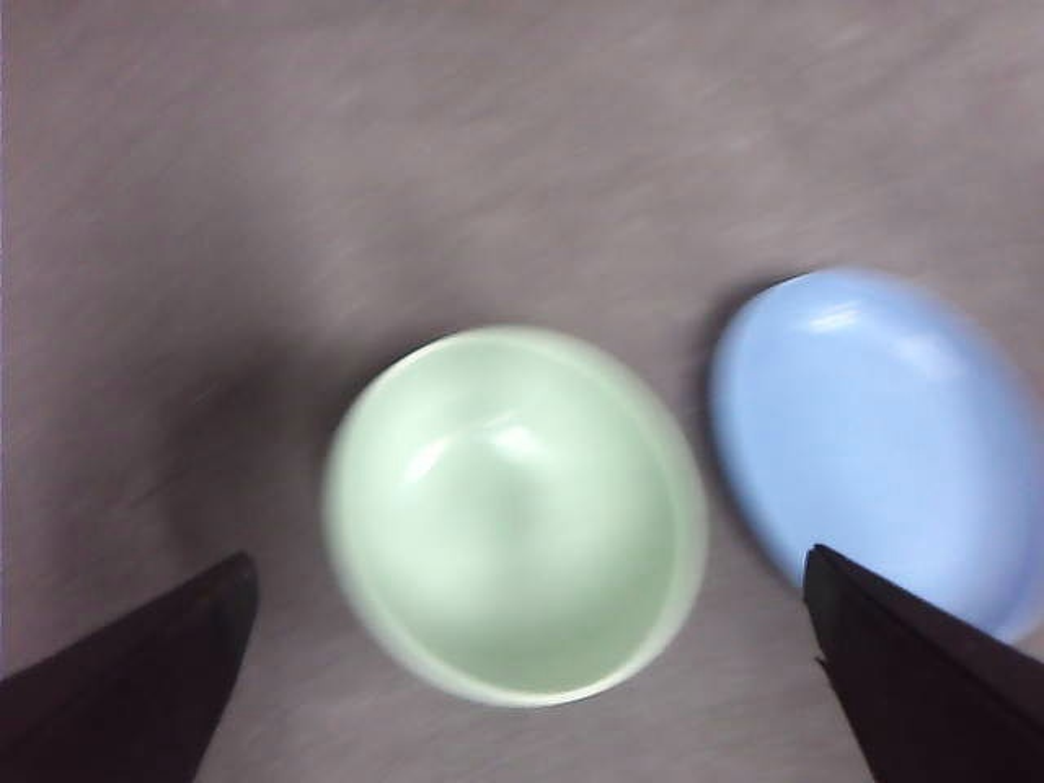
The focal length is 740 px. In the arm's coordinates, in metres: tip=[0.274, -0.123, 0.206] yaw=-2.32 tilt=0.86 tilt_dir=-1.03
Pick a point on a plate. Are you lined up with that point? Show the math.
Plate: pixel (881, 442)
Going straight down, the gripper lands at: (392, 676)
Error right in the picture ≈ 0.251 m
Error up in the picture ≈ 0.123 m
Picture right, in the arm's axes = (cos(yaw), sin(yaw)) = (cos(-2.32), sin(-2.32)) = (-0.681, -0.732)
Picture up, in the arm's axes = (-sin(yaw), cos(yaw)) = (0.732, -0.681)
Move = error right · picture right + error up · picture up = 0.251 · (-0.681, -0.732) + 0.123 · (0.732, -0.681) = (-0.081, -0.267) m
Target = tip + move = (0.274, -0.123) + (-0.081, -0.267) = (0.193, -0.390) m
Distance to move = √((-0.081)² + (-0.267)²) = 0.279 m
Lined up (within 0.02 m)? 0.279 ≥ 0.02, so no
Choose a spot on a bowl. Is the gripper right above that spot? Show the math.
Bowl: pixel (517, 514)
Going straight down, the gripper lands at: (392, 676)
Error right in the picture ≈ 0.048 m
Error up in the picture ≈ 0.066 m
Picture right, in the arm's axes = (cos(yaw), sin(yaw)) = (cos(-2.32), sin(-2.32)) = (-0.681, -0.732)
Picture up, in the arm's axes = (-sin(yaw), cos(yaw)) = (0.732, -0.681)
Move = error right · picture right + error up · picture up = 0.048 · (-0.681, -0.732) + 0.066 · (0.732, -0.681) = (0.016, -0.080) m
Target = tip + move = (0.274, -0.123) + (0.016, -0.080) = (0.290, -0.203) m
Distance to move = √(0.016² + (-0.080)²) = 0.082 m
Lined up (within 0.02 m)? 0.082 ≥ 0.02, so no
